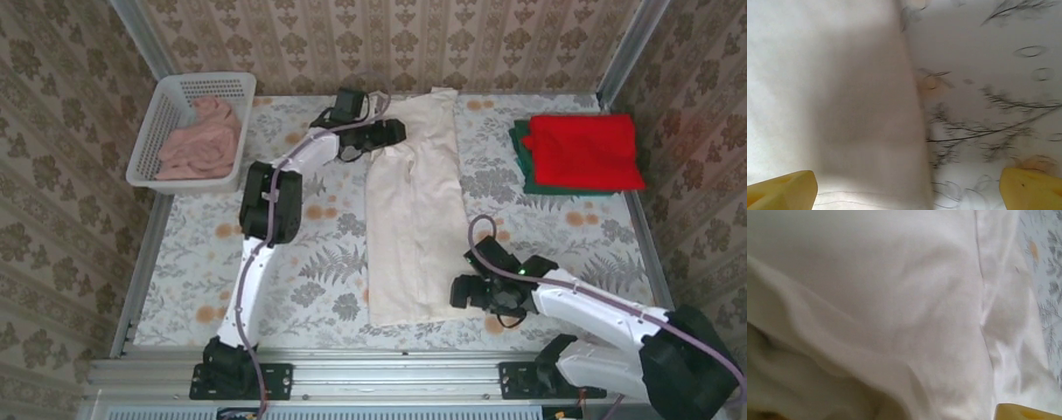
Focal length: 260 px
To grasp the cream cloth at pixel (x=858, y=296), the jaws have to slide left.
